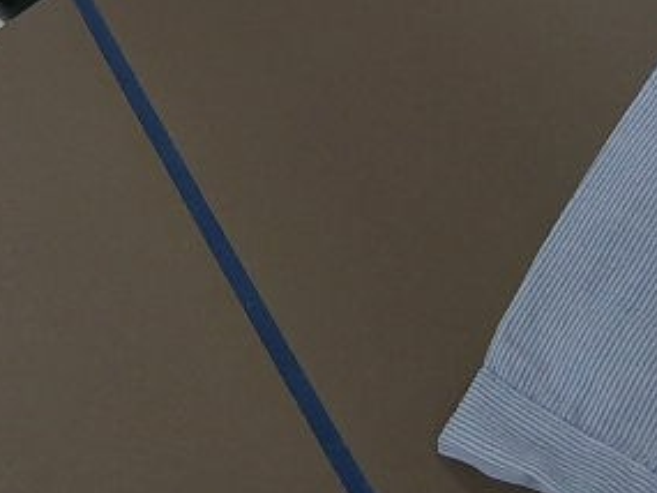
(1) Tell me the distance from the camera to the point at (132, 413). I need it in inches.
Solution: 20.5 in
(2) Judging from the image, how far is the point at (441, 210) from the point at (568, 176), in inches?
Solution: 2.4 in
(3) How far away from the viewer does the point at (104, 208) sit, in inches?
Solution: 22.0 in
